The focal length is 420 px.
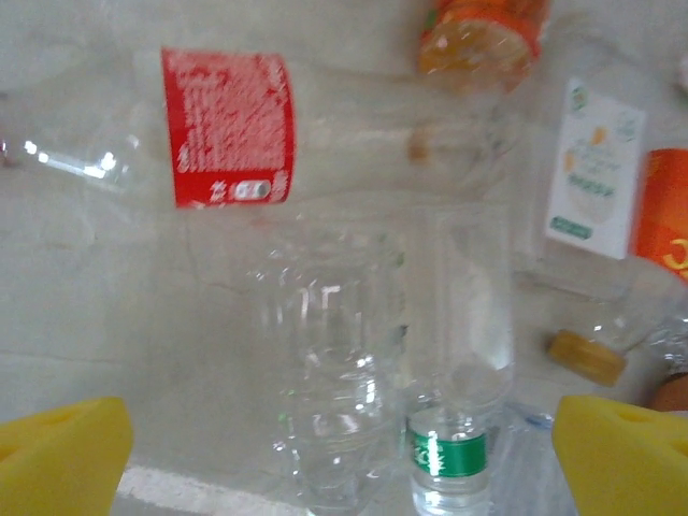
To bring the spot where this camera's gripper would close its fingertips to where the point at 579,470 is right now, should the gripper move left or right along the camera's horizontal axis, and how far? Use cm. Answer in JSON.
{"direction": "right", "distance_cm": 4.9}

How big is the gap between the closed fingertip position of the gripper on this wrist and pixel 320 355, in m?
0.120

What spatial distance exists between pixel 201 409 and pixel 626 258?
0.242 m

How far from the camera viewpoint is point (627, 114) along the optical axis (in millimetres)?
234

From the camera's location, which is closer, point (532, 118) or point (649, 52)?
point (532, 118)

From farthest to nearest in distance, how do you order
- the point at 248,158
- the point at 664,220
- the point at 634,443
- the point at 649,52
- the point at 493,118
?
the point at 649,52, the point at 664,220, the point at 493,118, the point at 248,158, the point at 634,443

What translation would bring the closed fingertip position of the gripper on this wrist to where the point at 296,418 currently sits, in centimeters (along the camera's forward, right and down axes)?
(12.5, -2.2, 4.7)

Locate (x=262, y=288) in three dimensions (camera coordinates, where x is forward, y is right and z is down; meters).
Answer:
(0.215, -0.038, 0.015)

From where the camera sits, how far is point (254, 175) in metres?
0.160

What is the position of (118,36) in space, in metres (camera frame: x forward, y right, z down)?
(0.191, -0.100, -0.102)

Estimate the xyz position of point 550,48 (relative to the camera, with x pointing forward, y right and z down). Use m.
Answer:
(0.222, 0.113, -0.112)

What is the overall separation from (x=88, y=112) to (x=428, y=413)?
21.5 cm

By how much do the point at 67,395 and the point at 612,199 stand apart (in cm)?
29.0

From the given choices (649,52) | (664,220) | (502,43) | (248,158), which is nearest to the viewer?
(248,158)

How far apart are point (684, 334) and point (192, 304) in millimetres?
324

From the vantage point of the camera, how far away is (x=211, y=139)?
0.484 feet

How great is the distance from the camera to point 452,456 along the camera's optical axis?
20.6 centimetres

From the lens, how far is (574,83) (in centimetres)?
22.0

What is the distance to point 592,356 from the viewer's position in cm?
24.8

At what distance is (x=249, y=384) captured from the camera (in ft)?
0.701

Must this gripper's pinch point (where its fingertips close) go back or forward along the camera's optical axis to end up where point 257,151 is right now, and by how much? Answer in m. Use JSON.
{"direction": "forward", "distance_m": 0.062}

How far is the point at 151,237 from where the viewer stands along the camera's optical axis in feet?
0.646

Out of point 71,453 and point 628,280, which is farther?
point 628,280

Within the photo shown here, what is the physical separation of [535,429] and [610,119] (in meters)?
0.197

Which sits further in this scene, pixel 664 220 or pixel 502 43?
pixel 664 220

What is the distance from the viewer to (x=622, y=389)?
0.309m

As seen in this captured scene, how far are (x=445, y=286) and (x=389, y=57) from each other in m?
0.135
